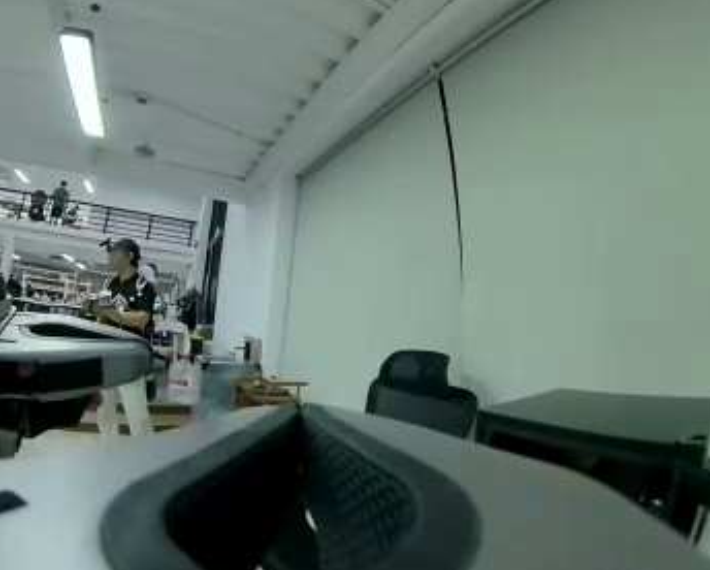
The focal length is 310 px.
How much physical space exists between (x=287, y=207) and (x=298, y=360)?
141.6cm

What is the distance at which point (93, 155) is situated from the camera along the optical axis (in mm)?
2607

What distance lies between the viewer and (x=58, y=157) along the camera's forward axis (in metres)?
2.313

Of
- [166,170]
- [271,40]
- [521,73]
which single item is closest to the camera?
[521,73]

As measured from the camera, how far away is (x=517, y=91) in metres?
1.168

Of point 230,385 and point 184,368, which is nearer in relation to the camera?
point 230,385

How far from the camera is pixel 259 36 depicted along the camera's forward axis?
5.123ft

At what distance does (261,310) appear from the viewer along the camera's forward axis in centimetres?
288.0

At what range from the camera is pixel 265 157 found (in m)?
3.050

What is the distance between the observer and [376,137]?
1973 millimetres

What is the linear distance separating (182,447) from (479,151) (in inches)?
61.14

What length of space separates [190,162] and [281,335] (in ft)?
7.470

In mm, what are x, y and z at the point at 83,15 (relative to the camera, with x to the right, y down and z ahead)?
(-1605, -1655, 1054)

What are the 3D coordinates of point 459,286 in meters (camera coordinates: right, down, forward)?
(0.466, 0.008, 1.401)

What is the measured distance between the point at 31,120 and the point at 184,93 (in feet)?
5.938

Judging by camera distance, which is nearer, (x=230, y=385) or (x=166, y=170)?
(x=230, y=385)

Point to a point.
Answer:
(300, 420)

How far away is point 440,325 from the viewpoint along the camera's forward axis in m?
1.463
